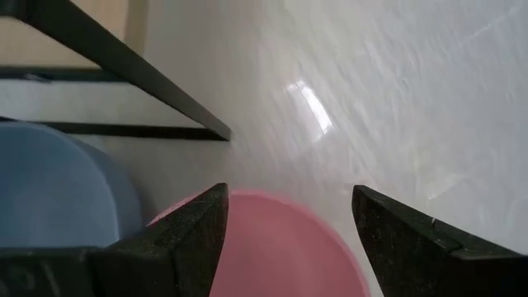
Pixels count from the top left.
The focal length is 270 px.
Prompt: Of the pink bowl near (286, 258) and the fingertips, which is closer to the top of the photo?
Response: the fingertips

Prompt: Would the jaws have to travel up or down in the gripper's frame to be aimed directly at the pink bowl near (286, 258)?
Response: down

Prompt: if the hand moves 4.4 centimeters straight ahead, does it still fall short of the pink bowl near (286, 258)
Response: yep

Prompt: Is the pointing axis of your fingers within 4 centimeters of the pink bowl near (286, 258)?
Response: nope

